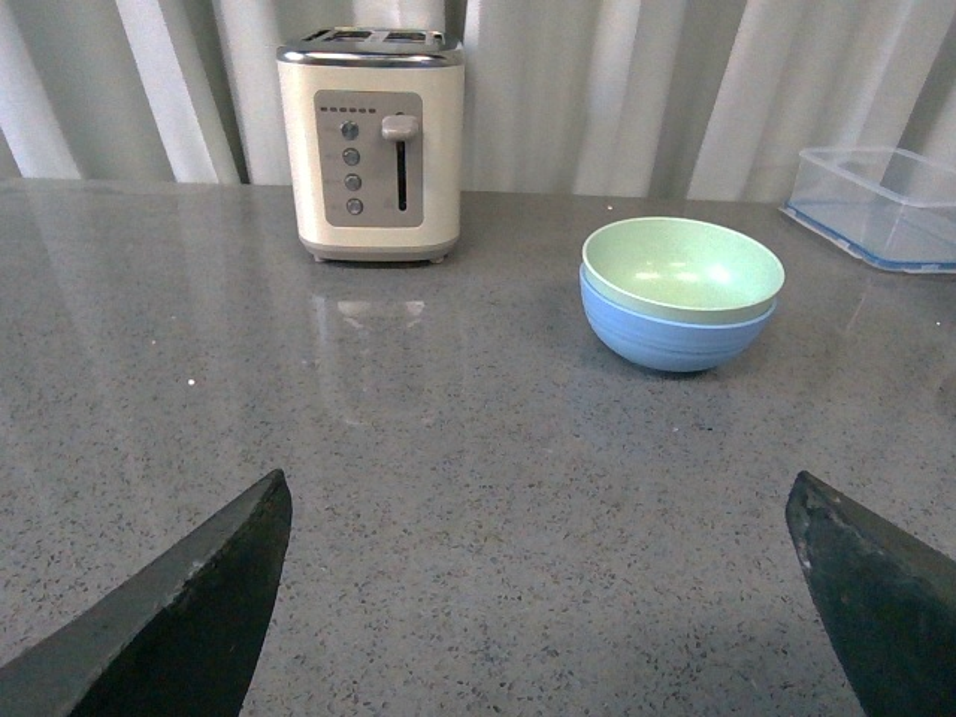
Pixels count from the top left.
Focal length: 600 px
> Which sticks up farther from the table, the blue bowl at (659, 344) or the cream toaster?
The cream toaster is taller.
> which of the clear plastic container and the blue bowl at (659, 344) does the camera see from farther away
The clear plastic container, by depth.
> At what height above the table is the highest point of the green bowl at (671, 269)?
Its top is 7.3 cm up.
